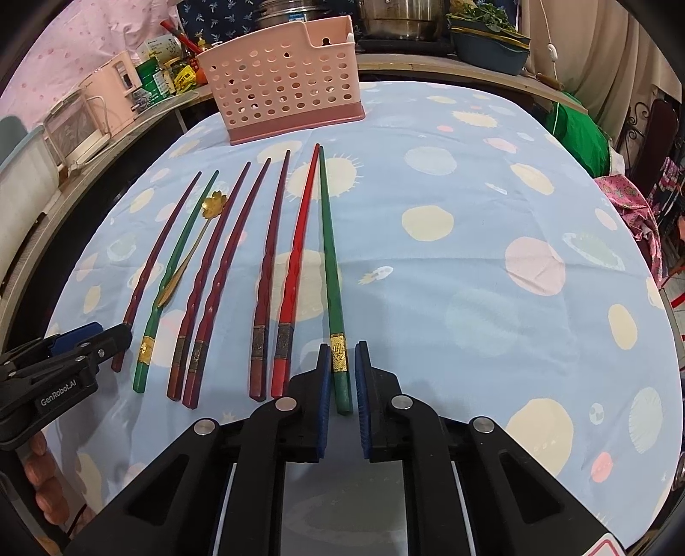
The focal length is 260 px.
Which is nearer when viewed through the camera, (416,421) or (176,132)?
(416,421)

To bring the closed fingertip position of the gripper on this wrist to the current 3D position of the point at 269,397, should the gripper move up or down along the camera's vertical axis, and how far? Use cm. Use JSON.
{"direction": "down", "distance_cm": 1.8}

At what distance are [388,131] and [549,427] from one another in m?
0.296

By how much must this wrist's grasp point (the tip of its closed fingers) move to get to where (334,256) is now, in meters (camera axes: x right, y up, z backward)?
(-0.007, 0.056, -0.034)

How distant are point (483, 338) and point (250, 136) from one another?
34.7 cm

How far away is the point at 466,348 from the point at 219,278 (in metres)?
0.154

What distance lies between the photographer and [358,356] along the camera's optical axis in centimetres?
10.9

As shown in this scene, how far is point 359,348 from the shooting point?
4.48 inches

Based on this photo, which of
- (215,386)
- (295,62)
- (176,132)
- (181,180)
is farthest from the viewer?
(176,132)

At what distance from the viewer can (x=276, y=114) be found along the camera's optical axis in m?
0.271

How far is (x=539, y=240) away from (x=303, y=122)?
11.35 inches

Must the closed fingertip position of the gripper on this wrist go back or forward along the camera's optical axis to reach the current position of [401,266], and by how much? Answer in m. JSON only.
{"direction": "forward", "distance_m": 0.023}

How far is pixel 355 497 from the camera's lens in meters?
0.089

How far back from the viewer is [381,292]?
0.145 m

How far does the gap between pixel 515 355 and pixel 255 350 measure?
0.136 m

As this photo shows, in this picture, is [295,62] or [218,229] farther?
[295,62]

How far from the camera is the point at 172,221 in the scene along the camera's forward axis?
0.719ft

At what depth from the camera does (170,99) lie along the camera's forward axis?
1.572ft

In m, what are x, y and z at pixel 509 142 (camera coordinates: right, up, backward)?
(0.190, 0.167, -0.229)

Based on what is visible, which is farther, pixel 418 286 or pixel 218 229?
pixel 218 229

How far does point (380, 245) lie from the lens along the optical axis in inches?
6.43

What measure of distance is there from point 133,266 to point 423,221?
0.256m

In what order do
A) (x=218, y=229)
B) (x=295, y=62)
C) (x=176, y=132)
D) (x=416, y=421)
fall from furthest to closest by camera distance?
(x=176, y=132) > (x=295, y=62) > (x=218, y=229) > (x=416, y=421)

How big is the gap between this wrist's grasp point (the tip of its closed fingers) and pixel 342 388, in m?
0.016

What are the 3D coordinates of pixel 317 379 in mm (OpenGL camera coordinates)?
(-10, -33, -92)

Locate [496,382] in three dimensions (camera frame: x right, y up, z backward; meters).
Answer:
(0.074, -0.046, -0.108)

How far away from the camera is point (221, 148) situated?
30.1cm
